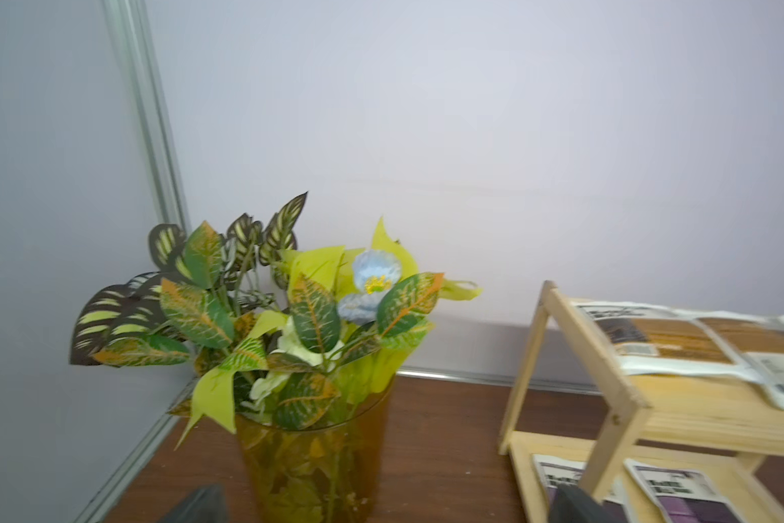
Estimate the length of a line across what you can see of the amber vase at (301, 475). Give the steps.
Physical size ≈ 12.2 cm
Opposite edges: (252, 485), (380, 460)
Size in pixels = √((380 − 252)² + (485 − 460)²) = 130 px
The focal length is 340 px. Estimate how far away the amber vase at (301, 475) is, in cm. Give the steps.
Depth = focal length × physical size / size in pixels = 340 × 12.2 / 130 = 31.9 cm
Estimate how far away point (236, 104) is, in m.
0.473
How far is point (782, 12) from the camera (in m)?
0.360
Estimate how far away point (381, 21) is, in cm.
41.1
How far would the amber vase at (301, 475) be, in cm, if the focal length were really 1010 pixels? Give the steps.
Depth = focal length × physical size / size in pixels = 1010 × 12.2 / 130 = 94.8 cm
